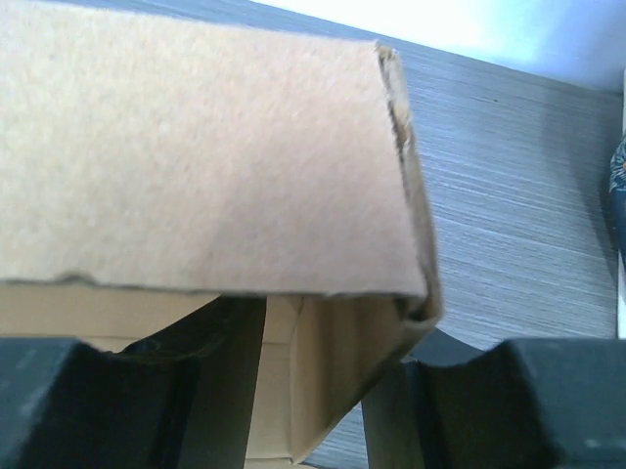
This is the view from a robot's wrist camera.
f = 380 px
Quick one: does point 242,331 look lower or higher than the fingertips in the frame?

Lower.

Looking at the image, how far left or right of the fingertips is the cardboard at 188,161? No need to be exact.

2 cm to the left.

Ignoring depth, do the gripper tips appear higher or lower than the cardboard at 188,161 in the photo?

Lower.

